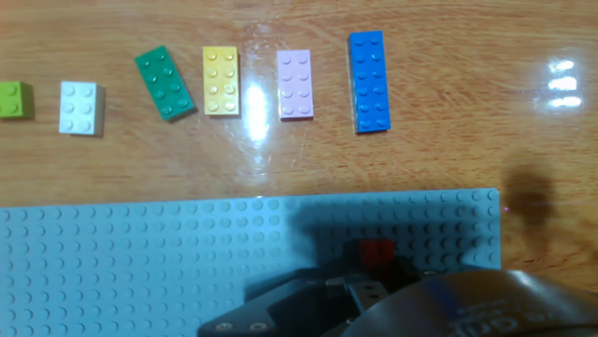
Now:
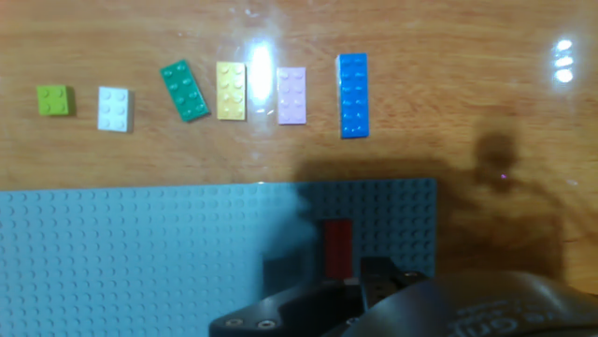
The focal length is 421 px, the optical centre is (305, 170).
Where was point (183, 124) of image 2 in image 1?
[164, 125]
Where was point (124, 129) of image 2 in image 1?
[91, 131]
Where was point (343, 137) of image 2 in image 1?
[359, 132]
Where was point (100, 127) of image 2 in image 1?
[61, 130]
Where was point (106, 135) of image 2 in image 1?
[71, 141]
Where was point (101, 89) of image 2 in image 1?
[63, 84]
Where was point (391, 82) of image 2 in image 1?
[413, 67]
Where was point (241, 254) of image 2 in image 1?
[239, 284]
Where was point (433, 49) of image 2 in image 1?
[458, 26]
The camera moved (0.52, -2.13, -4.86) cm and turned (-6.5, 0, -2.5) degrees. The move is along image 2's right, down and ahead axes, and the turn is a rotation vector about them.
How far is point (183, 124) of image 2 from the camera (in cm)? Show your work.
Same point in image 1: (164, 125)
Lens distortion: small
Without the rotation = (164, 125) rotated by (6.5, 0, 2.5) degrees = (164, 70)
Shift in y = 70 - 124 = -54 px
Pixels from centre = 70 - 170 = -100 px
Depth = (focal length * move down - pixels from centre * move ahead) / shift = (421 * (-2.13) - (-100) * (-4.86)) / (-54) = (-896.73 - 486) / (-54) = -1382.73 / (-54) = 25.6 cm
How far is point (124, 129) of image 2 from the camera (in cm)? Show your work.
Same point in image 1: (91, 131)
Lens distortion: small
Without the rotation = (91, 131) rotated by (6.5, 0, 2.5) degrees = (90, 73)
Shift in y = 73 - 129 = -56 px
Pixels from centre = 73 - 170 = -97 px
Depth = (focal length * move down - pixels from centre * move ahead) / shift = (421 * (-2.13) - (-97) * (-4.86)) / (-56) = (-896.73 - 471.42) / (-56) = -1368.15 / (-56) = 24.4 cm
